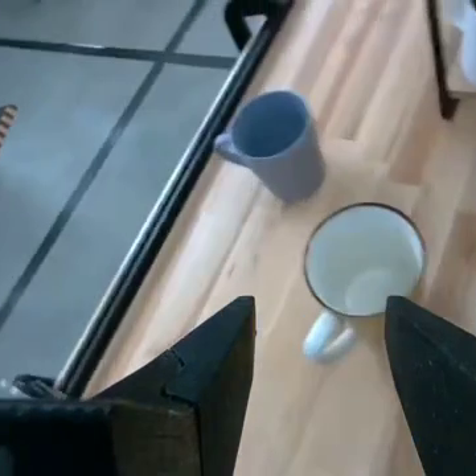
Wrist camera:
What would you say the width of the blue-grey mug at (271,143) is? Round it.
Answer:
approximately 5 inches
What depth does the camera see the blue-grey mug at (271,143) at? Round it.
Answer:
approximately 19 inches
